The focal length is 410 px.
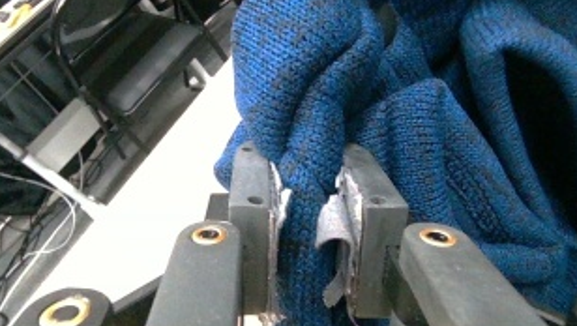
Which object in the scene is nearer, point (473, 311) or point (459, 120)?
point (473, 311)

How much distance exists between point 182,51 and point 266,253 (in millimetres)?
1299

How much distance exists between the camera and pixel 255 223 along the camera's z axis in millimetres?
71

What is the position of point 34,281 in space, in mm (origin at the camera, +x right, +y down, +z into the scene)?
(-1039, 487, 1604)

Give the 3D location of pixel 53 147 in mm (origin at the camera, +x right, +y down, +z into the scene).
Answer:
(-926, -63, 1541)

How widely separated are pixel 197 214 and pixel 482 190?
11.30 inches

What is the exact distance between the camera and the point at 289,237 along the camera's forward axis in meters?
0.081

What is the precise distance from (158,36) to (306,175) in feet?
4.614

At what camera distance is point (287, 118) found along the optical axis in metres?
0.081

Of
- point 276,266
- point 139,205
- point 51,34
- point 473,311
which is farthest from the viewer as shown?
point 51,34

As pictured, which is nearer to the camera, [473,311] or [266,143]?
[473,311]

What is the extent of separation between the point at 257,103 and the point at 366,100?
29mm

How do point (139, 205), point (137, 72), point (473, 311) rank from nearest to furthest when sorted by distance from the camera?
point (473, 311) → point (139, 205) → point (137, 72)

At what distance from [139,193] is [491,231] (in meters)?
0.380

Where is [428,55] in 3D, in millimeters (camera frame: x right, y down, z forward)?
(40, -31, 120)

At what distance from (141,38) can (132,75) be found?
0.184 metres

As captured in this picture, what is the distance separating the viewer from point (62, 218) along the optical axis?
71.08 inches

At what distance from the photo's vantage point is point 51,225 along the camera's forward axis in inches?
71.64

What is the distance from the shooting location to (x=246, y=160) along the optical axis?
84 millimetres

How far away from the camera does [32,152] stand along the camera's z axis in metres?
1.505

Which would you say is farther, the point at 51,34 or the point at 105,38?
the point at 105,38

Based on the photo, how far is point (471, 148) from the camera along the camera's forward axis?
0.095 metres

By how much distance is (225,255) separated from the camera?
0.063 m
